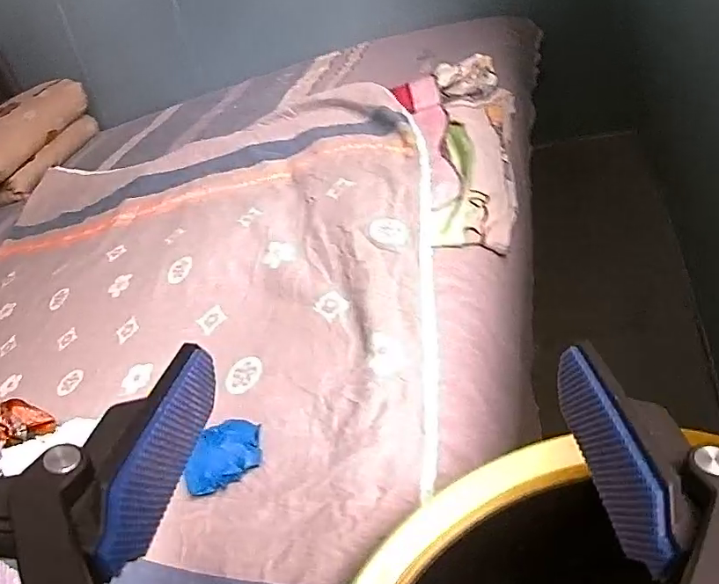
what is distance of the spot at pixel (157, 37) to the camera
The spot at pixel (157, 37) sits about 1.80 meters away.
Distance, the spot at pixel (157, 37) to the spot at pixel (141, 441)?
Roughly 2.10 meters in a straight line.
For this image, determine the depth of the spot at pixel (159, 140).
Somewhere near 1.56 meters.
